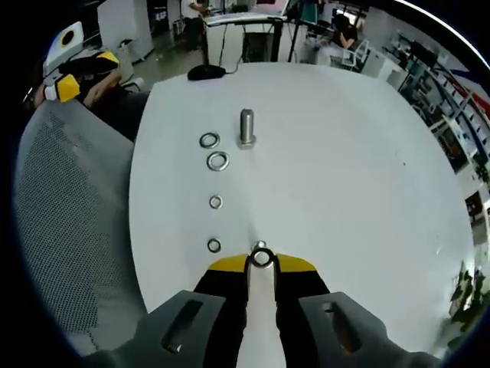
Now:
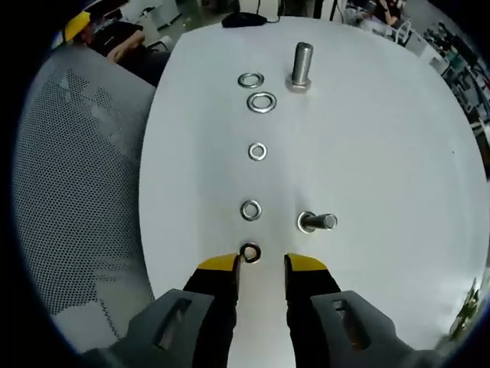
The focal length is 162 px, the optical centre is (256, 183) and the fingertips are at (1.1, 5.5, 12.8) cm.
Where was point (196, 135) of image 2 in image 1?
[170, 190]
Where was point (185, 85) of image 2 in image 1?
[158, 144]
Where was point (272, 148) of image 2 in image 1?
[227, 198]
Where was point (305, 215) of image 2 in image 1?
[255, 245]
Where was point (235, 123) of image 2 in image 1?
[197, 180]
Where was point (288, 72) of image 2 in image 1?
[237, 133]
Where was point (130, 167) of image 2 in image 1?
[119, 214]
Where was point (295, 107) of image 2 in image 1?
[245, 162]
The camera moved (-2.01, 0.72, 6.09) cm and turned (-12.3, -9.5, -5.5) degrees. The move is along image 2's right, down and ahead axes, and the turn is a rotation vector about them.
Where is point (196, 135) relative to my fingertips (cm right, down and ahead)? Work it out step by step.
Match in image 1: (170, 190)
Lens distortion: too large to triangulate
Depth by eye ≈ 17.5 cm
Right of the camera ≈ -7.0 cm
Down from the camera ≈ -5.6 cm
From the fingertips = (right, down, depth) - fingertips = (-7.0, -5.6, 17.5) - (1.1, 5.5, 12.8) = (-8.1, -11.1, 4.7) cm
Would the fingertips close on that exact spot? no
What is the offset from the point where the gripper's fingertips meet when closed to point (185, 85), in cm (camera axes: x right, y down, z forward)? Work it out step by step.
Match in image 1: (158, 144)
Lens distortion: too large to triangulate
Depth by eye ≈ 20.2 cm
Right of the camera ≈ -11.1 cm
Down from the camera ≈ -15.3 cm
From the fingertips = (right, down, depth) - fingertips = (-11.1, -15.3, 20.2) - (1.1, 5.5, 12.8) = (-12.2, -20.8, 7.4) cm
Would the fingertips close on that exact spot? no
